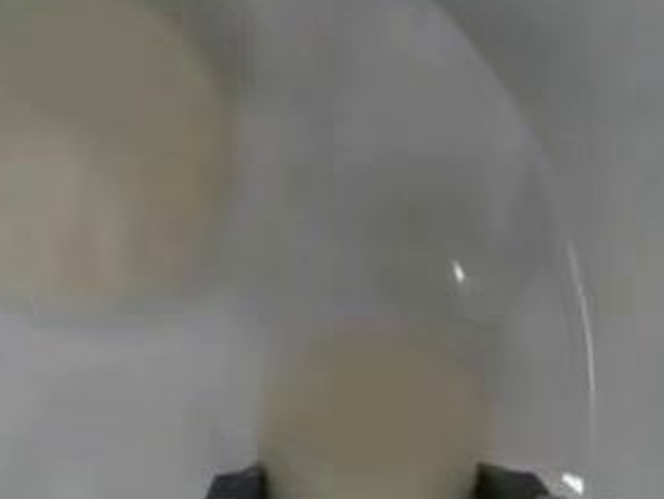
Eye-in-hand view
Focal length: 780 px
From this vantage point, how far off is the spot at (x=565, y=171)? 249 mm
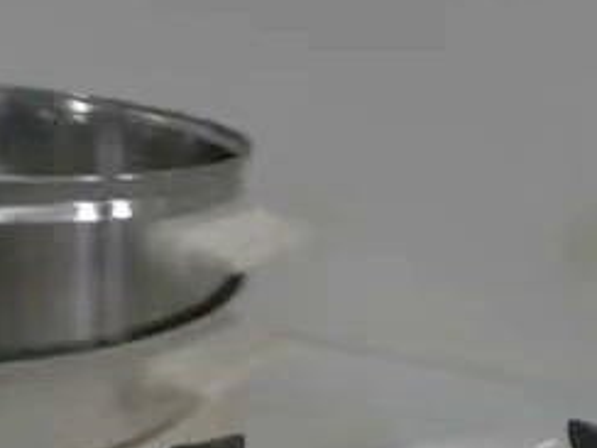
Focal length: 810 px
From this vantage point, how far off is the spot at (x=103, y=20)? 762 mm
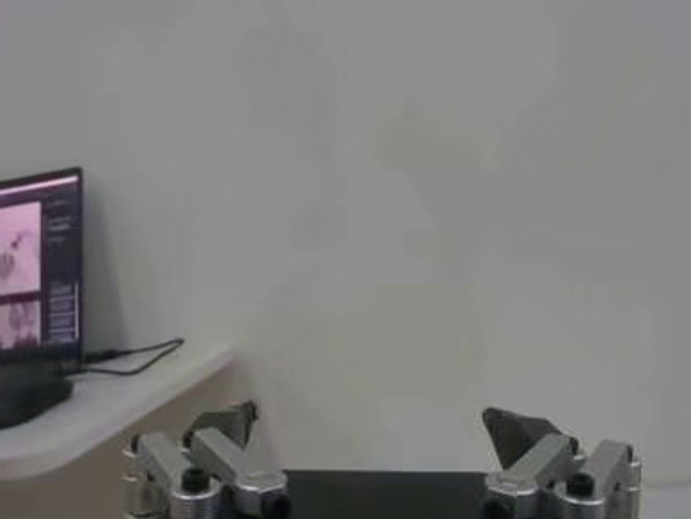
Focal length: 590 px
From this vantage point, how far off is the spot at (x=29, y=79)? 800 mm
